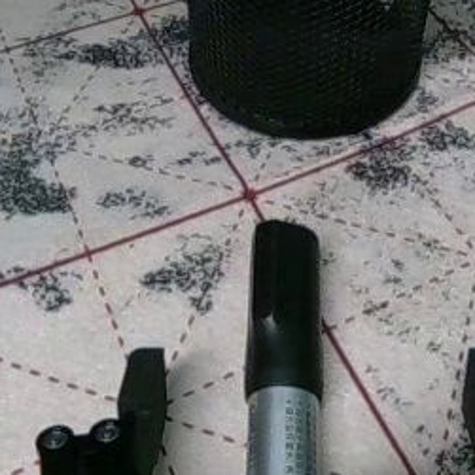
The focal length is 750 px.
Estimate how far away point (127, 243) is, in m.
0.215
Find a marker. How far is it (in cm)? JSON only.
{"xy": [282, 381], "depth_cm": 17.3}
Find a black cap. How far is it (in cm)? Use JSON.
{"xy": [282, 311], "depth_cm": 18.3}
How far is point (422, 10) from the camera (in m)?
0.235
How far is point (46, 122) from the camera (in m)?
0.246
